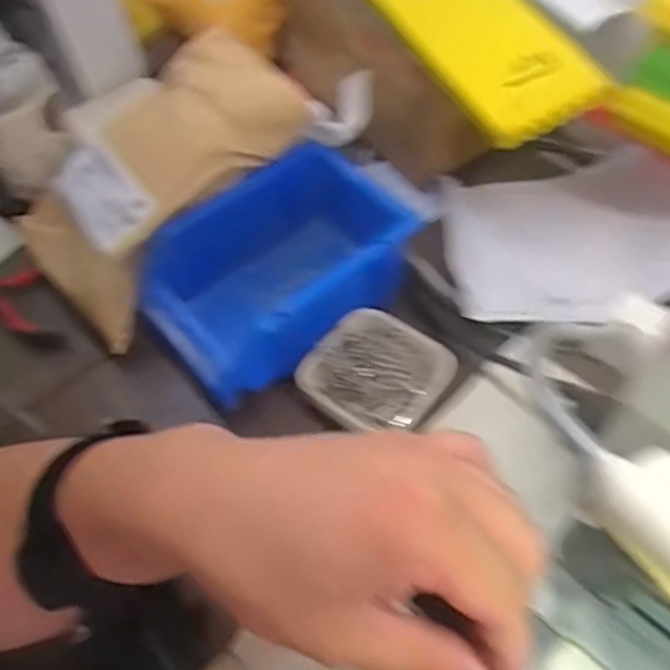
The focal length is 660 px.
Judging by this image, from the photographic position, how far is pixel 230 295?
53.1cm

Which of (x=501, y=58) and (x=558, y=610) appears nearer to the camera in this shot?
(x=558, y=610)

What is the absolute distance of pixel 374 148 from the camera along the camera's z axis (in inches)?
23.83

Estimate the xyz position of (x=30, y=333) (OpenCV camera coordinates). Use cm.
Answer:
(-23.6, -0.1, 50.7)

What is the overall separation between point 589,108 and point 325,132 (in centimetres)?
18.9

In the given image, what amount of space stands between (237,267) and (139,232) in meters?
0.08

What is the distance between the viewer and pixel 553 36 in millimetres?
437

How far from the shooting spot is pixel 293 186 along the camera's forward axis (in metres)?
0.51

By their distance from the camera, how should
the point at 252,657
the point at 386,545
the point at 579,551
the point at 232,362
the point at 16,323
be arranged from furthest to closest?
the point at 16,323 → the point at 232,362 → the point at 252,657 → the point at 579,551 → the point at 386,545

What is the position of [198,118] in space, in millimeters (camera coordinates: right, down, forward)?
(-93, -148, 448)

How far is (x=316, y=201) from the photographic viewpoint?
20.96 inches

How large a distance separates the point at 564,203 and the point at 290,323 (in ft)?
0.92

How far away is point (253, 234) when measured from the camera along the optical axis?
1.679 feet

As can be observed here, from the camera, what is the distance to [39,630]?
33.1cm

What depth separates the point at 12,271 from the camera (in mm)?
540

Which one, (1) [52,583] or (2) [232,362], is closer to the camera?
(1) [52,583]

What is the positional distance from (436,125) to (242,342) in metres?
0.24

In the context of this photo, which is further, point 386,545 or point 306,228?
point 306,228

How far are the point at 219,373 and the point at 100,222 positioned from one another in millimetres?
137

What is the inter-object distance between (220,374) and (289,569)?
0.25 m

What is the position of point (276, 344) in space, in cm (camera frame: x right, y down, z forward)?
(-4.0, 0.7, 45.3)

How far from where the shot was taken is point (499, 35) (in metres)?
0.46

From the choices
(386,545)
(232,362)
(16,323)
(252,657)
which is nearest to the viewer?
(386,545)
